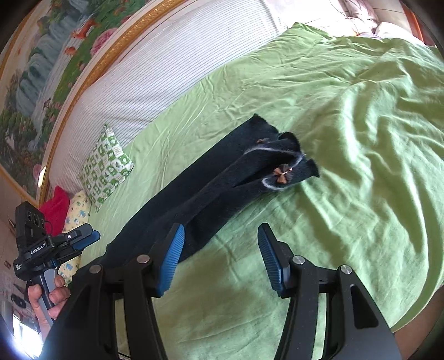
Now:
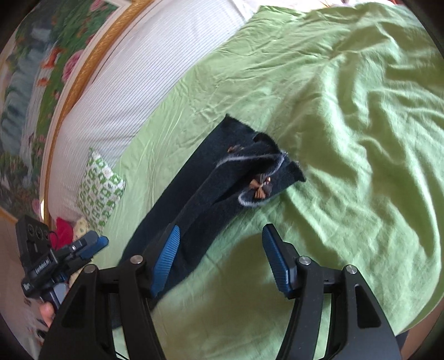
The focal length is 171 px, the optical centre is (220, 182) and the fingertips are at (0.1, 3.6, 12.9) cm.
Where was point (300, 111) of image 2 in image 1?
[320, 122]
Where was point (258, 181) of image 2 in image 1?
[281, 169]
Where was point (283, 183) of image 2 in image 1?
[302, 175]
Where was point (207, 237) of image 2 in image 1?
[224, 216]
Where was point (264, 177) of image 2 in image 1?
[287, 167]
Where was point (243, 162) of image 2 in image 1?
[269, 153]
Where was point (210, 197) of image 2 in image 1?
[235, 179]
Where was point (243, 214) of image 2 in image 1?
[259, 200]
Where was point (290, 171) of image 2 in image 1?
[308, 166]
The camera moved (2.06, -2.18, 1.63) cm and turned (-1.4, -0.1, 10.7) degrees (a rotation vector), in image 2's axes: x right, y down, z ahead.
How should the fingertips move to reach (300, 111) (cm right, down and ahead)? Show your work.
Match in image 1: (320, 122)
Lens distortion: too large to triangulate
Depth by eye ≈ 13.9 cm
Right of the camera ≈ 7.6 cm
Down from the camera ≈ -6.8 cm
From the fingertips = (right, down, depth) − fingertips = (7.6, -6.8, 13.9) − (0.1, 3.6, 12.9) = (7.5, -10.4, 1.0) cm
Is that point where the fingertips would close? no
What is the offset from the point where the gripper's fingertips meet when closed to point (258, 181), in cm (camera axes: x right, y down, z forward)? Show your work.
Match in image 1: (281, 169)
Lens distortion: small
Corrected for the turn = (281, 169) rotated by (1.4, 0.1, -10.7) degrees = (278, 154)
Parallax in y = 154 − 181 = -27 px
Pixels from centre = 154 − 182 = -28 px
Depth = (focal length × move down − pixels from centre × move ahead) ÷ parallax = (171 × (-2.18) − (-28) × 1.63) ÷ (-27) = (-372.78 − (-45.64)) ÷ (-27) = -327.14 ÷ (-27) = 12.1 cm
Right of the camera = (x − centre x) × depth ÷ focal length = (258 − 220) × 12.1 ÷ 171 = 2.7 cm
Down from the camera = (y − centre y) × depth ÷ focal length = (181 − 182) × 12.1 ÷ 171 = -0.1 cm
From the fingertips = (right, down, depth) − fingertips = (2.7, -0.1, 12.1) − (0.1, 3.6, 12.9) = (2.6, -3.7, -0.8) cm
Is that point where the fingertips would close? no
